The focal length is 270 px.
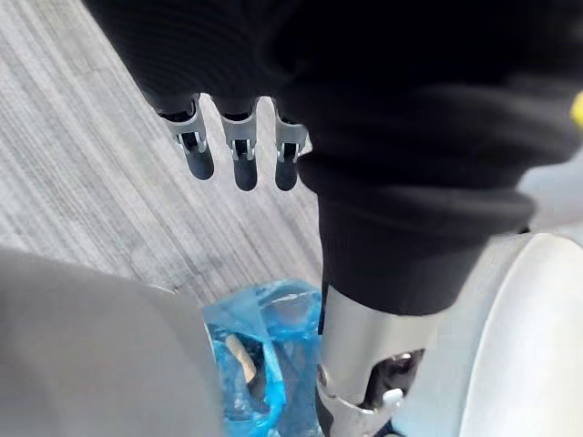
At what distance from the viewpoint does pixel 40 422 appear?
0.473 ft

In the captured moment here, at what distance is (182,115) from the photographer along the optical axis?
4.71 inches

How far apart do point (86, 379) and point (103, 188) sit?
44.3 centimetres

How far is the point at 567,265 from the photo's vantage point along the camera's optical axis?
0.550m

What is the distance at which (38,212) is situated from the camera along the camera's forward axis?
0.464 meters

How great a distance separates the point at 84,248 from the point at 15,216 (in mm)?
109

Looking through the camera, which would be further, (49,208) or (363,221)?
(49,208)

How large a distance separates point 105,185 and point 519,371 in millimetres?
781

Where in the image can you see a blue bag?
[265, 314]

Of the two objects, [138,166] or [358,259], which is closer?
[358,259]

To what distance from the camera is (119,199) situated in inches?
20.47

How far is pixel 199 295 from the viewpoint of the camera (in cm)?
55.7

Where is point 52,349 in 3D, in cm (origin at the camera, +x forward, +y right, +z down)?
(16.4, -14.6, 7.2)

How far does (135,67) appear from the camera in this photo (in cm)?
7.6

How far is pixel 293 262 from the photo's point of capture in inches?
26.23

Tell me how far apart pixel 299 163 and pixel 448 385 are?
0.601 metres

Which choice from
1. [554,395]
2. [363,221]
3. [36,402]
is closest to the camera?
[363,221]

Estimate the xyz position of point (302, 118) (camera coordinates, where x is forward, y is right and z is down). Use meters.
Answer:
(0.065, 0.001, -0.026)
